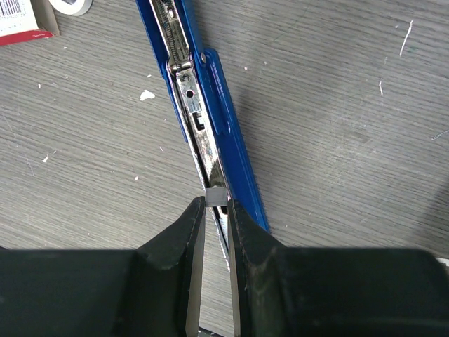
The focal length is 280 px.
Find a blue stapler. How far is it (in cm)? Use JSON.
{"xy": [189, 66], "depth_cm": 14.1}
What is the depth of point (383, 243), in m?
0.19
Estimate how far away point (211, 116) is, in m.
0.15
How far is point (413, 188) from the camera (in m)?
0.17
